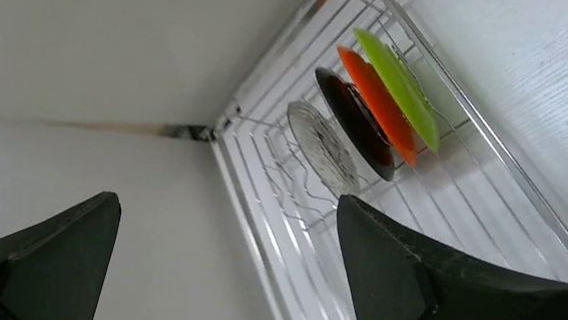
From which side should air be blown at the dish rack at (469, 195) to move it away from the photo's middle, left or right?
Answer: Left.
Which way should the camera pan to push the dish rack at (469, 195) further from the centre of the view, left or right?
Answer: Left.
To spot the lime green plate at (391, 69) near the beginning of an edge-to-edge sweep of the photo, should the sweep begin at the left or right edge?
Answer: Right.
